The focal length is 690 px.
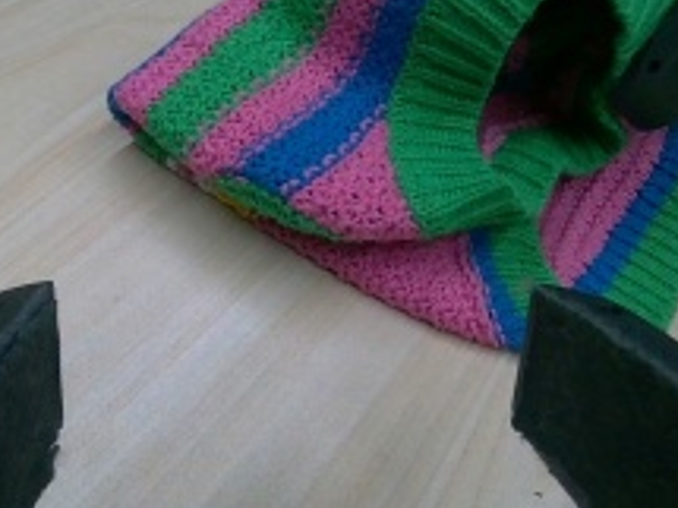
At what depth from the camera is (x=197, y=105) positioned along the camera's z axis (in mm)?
178

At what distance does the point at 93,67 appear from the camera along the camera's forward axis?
0.719 ft

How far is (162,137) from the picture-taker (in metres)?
0.18

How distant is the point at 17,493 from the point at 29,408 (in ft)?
0.04

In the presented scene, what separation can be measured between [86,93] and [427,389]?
0.14 m

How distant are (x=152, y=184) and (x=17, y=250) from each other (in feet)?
0.14

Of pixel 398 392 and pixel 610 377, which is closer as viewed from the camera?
pixel 610 377

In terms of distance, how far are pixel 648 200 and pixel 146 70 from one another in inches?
5.75

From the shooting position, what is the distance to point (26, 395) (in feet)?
0.27

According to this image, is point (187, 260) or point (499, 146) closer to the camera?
point (187, 260)

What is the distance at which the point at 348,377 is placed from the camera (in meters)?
0.16

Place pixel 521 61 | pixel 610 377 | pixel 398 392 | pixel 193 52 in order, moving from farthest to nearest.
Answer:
1. pixel 521 61
2. pixel 193 52
3. pixel 398 392
4. pixel 610 377

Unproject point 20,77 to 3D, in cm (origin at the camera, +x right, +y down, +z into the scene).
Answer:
(-10.3, -5.7, 21.0)

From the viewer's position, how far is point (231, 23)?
188 millimetres

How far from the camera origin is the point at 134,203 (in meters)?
0.18

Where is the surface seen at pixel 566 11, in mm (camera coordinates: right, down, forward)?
(59, -65, 197)

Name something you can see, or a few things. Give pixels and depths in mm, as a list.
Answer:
- hat (351, 143): 171 mm

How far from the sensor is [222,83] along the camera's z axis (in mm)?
180
